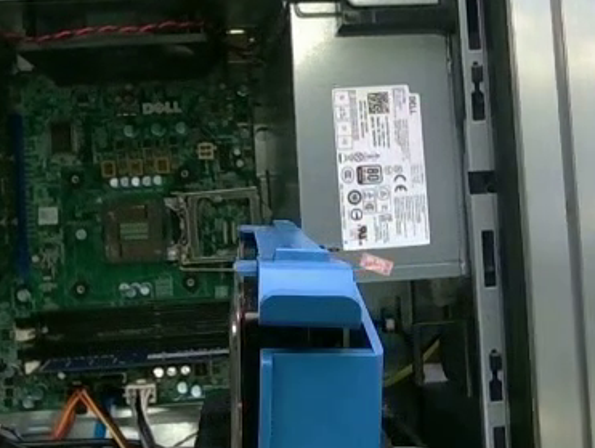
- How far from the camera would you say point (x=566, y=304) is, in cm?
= 49.9
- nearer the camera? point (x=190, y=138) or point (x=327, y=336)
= point (x=327, y=336)
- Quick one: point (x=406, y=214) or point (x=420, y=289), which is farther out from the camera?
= point (x=420, y=289)
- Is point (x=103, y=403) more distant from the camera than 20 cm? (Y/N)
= Y
